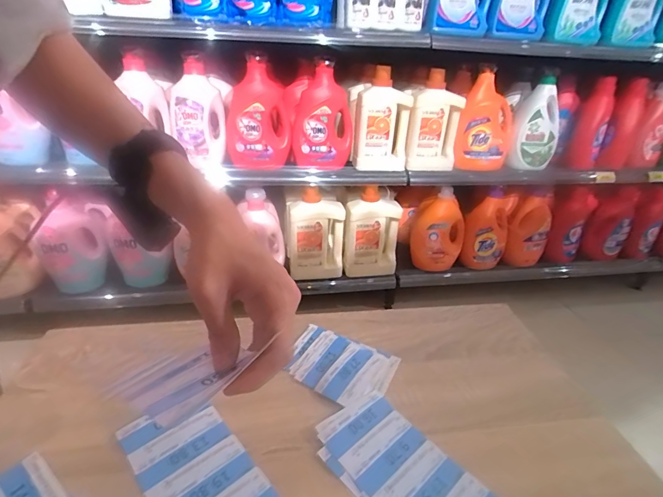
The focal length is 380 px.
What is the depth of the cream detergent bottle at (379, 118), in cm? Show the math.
Endpoints: (388, 65), (379, 171)
Physical span ~ 34.1 cm
Span in the image = sqrt((388 - 379)**2 + (171 - 65)**2) = 106 px
Depth = focal length * physical span / span in the image = 380 * 34.1 / 106 = 122.2 cm
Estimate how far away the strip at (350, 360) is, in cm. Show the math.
Endpoints: (293, 347), (389, 385)
Physical span ~ 11.6 cm
Span in the image = sqrt((389 - 293)**2 + (385 - 347)**2) = 103 px
Depth = focal length * physical span / span in the image = 380 * 11.6 / 103 = 42.8 cm
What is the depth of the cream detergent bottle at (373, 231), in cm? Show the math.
Endpoints: (374, 185), (371, 276)
Physical span ~ 33.0 cm
Span in the image = sqrt((374 - 371)**2 + (276 - 185)**2) = 91 px
Depth = focal length * physical span / span in the image = 380 * 33.0 / 91 = 137.8 cm
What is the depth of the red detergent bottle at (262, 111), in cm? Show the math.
Endpoints: (260, 54), (259, 169)
Physical span ~ 34.8 cm
Span in the image = sqrt((260 - 259)**2 + (169 - 54)**2) = 115 px
Depth = focal length * physical span / span in the image = 380 * 34.8 / 115 = 115.0 cm
